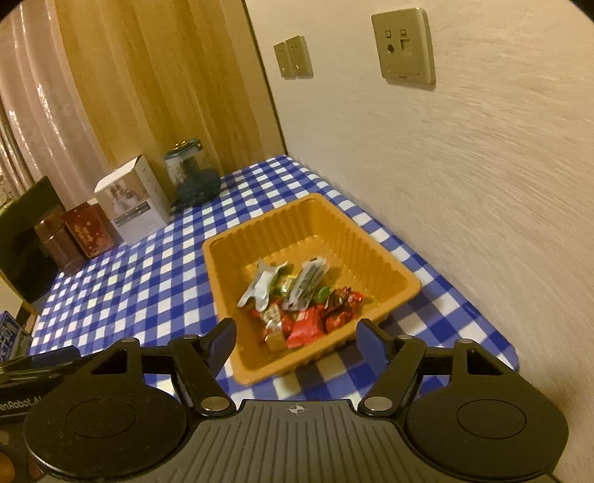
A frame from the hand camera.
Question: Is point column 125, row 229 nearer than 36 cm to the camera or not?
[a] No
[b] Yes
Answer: [a]

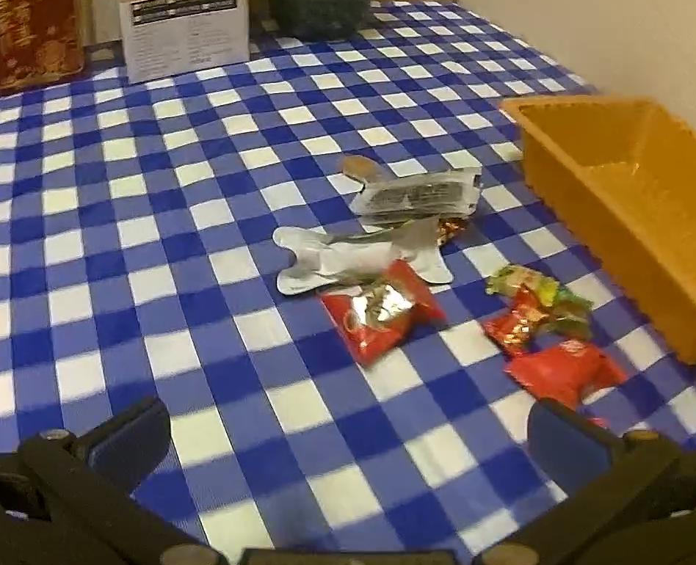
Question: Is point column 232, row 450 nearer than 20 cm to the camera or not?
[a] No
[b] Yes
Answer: [a]

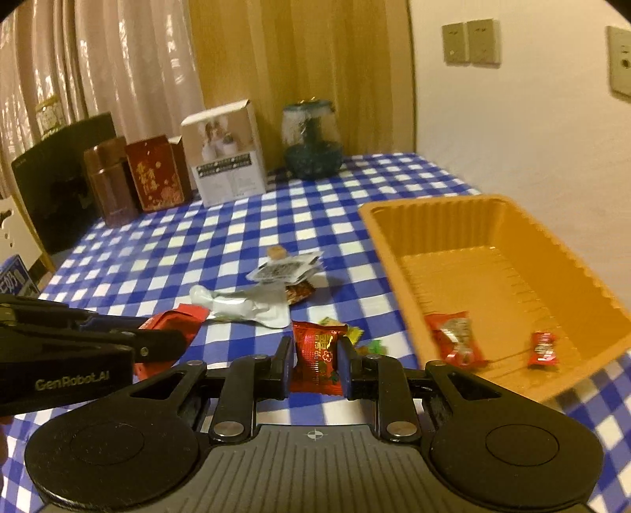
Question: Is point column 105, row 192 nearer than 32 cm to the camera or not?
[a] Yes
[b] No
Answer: [b]

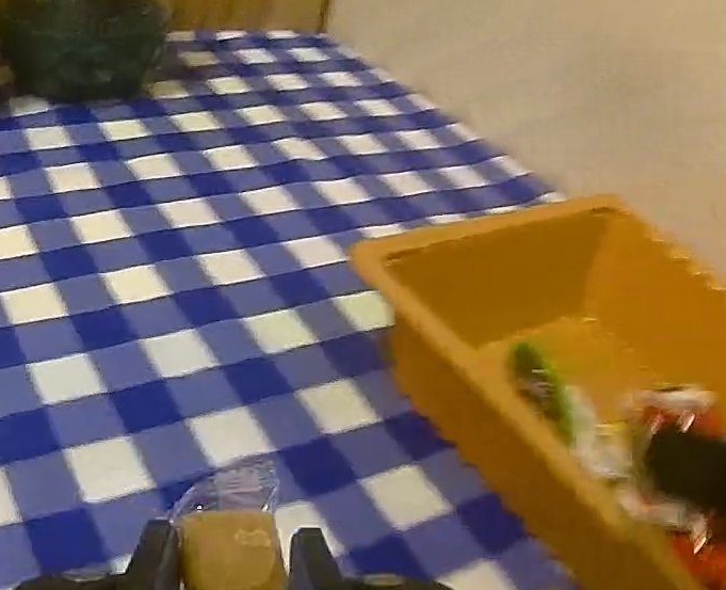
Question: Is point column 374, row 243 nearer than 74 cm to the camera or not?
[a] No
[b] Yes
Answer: [b]

